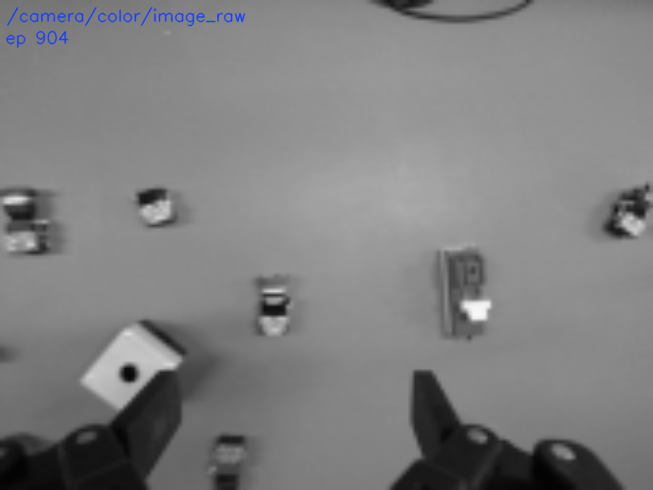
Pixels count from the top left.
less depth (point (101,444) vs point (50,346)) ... point (101,444)
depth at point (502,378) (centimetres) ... 55.7
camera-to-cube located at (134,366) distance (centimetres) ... 44.3
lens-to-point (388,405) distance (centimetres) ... 53.8
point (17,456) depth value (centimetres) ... 10.1
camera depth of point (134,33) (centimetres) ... 49.5
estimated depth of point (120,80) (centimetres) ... 49.4
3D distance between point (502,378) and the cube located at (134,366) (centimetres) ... 48.2
